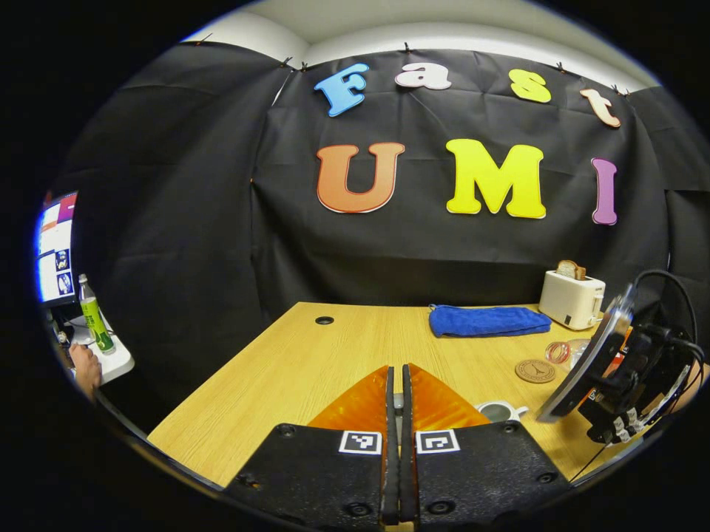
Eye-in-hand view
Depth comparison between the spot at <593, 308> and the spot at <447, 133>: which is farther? the spot at <447, 133>
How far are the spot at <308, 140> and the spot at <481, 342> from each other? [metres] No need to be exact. 0.94 meters
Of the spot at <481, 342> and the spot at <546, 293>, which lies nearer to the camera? the spot at <481, 342>
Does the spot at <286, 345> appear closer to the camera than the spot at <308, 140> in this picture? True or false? true
